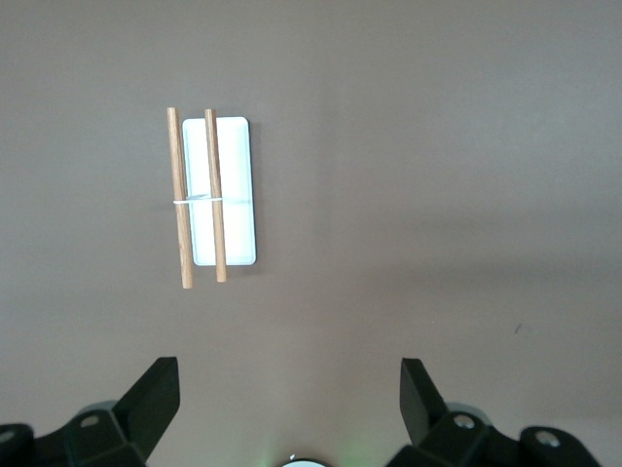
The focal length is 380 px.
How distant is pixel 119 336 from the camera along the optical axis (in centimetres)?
67.2

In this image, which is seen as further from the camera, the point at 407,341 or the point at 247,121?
the point at 407,341

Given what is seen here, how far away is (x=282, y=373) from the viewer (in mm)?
669

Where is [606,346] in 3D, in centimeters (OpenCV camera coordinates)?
(50.8, 19.4, 63.6)

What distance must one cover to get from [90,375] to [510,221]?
788 mm

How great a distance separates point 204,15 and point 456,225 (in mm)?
518

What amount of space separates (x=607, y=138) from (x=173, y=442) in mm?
910

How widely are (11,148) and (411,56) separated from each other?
2.198ft

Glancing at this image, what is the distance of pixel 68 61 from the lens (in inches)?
23.81

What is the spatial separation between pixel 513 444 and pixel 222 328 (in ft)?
1.991

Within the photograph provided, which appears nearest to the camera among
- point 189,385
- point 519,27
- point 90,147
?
point 519,27

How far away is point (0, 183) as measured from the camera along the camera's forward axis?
64.0cm

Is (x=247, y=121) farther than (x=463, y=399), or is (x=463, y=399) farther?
(x=463, y=399)

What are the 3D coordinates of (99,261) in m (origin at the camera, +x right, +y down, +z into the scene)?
(-0.367, 0.049, 0.653)

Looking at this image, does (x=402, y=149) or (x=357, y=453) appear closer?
(x=402, y=149)

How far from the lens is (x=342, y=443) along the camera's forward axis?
0.684 metres

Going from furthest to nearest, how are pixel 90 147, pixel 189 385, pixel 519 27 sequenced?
pixel 189 385, pixel 90 147, pixel 519 27

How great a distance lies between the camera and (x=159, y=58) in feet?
1.961

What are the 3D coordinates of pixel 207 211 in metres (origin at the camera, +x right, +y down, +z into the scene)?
(-0.170, -0.037, 0.622)

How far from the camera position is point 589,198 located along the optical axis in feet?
1.970

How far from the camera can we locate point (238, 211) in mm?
624

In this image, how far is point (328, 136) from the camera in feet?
1.980

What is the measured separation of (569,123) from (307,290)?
49.5 centimetres
